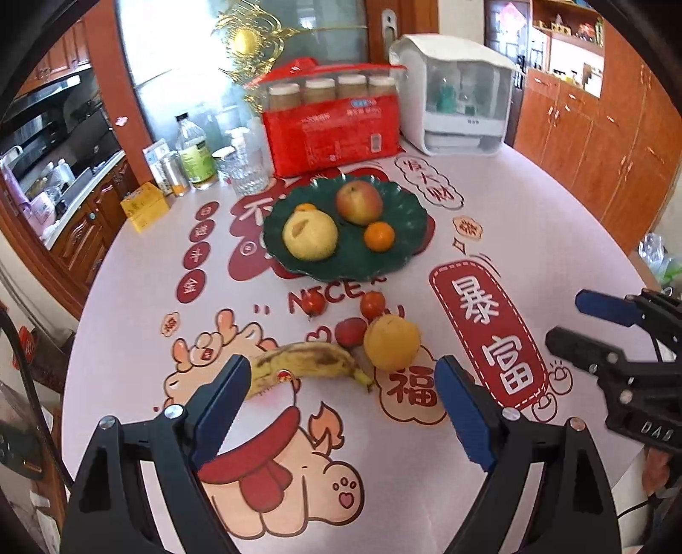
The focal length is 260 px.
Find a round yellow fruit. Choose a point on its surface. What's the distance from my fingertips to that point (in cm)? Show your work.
Where the fingertips would meet: at (338, 357), depth ~ 13.1 cm
Round yellow fruit: at (391, 343), depth ~ 22.2 cm
Ahead = object depth - fingertip depth = 22.2 - 13.1 = 9.1 cm
Right of the fingertips ~ 4.6 cm
Down from the fingertips ~ 1.2 cm
Distance = sqrt(ahead**2 + right**2 + down**2) = sqrt(9.1**2 + 4.6**2 + 1.2**2) = 10.3 cm
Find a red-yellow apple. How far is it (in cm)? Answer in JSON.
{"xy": [358, 200], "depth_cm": 33.5}
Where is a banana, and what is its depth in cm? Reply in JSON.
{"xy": [299, 358], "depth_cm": 23.4}
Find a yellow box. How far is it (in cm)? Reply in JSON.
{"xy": [145, 204], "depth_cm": 44.8}
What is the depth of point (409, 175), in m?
0.475
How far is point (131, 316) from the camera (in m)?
0.321
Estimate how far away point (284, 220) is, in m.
0.387
